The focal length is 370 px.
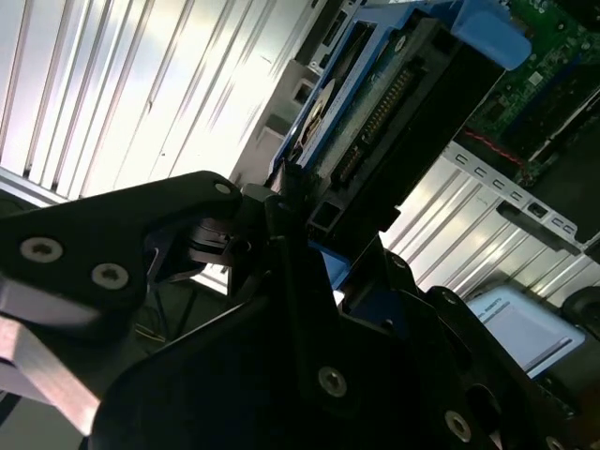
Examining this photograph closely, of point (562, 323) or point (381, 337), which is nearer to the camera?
point (381, 337)

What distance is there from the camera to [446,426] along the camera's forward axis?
2.77 inches

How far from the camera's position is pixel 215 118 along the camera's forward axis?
0.48 meters

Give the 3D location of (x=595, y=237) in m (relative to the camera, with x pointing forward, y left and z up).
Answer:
(0.360, -0.292, -0.015)

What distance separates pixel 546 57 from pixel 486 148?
0.634 ft

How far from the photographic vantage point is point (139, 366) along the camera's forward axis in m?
0.06

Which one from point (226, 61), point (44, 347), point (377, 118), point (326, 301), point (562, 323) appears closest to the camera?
point (44, 347)

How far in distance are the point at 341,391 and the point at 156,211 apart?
5.9 centimetres

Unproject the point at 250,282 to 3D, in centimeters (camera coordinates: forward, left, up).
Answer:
(10.4, 1.3, -1.7)

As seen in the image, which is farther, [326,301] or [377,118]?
[377,118]

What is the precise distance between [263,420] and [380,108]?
87mm

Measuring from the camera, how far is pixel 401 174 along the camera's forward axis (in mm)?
113

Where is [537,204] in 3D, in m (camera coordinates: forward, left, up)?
(0.339, -0.220, 0.016)

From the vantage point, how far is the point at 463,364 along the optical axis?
0.334ft

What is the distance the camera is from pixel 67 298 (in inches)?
2.48

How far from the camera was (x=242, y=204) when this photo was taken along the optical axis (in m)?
0.12

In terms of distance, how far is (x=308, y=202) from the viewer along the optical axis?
0.13 meters

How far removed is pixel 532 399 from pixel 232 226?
0.09 m

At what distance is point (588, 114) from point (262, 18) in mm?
407

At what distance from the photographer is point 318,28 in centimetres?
27.7

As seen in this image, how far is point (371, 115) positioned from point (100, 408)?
0.319 ft

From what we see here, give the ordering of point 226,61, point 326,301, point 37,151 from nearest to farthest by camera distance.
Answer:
1. point 326,301
2. point 226,61
3. point 37,151

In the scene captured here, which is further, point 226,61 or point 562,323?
point 562,323
